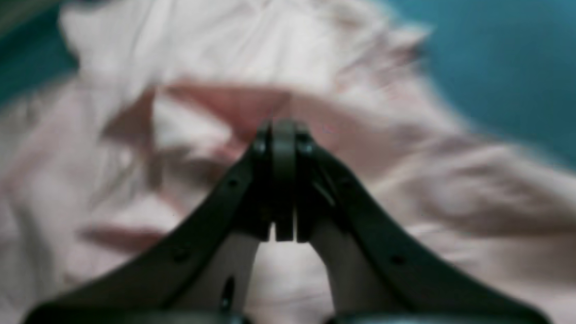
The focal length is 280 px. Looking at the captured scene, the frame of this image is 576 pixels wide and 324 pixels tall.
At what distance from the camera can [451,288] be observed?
0.050 meters

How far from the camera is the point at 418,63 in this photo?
193 millimetres

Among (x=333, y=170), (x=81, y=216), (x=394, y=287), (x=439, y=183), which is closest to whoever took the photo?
(x=394, y=287)

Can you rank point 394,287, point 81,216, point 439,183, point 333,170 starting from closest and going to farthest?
point 394,287
point 333,170
point 439,183
point 81,216

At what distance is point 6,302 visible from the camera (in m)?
0.205

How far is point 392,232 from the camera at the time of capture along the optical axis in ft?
0.213

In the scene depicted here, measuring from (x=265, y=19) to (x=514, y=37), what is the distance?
0.192 meters

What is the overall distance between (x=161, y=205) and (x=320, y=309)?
0.122m

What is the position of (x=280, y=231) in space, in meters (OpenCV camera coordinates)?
(-0.003, 0.024, 0.099)

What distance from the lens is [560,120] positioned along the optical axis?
0.498 feet

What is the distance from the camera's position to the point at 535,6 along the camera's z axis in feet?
0.599

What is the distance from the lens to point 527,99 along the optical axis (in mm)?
161

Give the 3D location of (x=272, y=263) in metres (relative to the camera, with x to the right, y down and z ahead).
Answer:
(-0.008, 0.054, 0.152)

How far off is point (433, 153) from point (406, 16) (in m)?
0.123

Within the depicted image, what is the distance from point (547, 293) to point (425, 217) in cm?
5.6

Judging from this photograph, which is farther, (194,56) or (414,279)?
(194,56)

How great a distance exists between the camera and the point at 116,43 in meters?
0.305

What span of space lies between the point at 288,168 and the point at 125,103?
0.225 meters

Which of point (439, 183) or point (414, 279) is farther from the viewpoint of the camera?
point (439, 183)

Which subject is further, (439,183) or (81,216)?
(81,216)

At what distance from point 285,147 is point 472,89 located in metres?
0.146

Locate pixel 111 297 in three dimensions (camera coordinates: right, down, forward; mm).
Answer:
(-30, 23, 48)

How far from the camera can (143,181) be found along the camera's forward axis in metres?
0.210
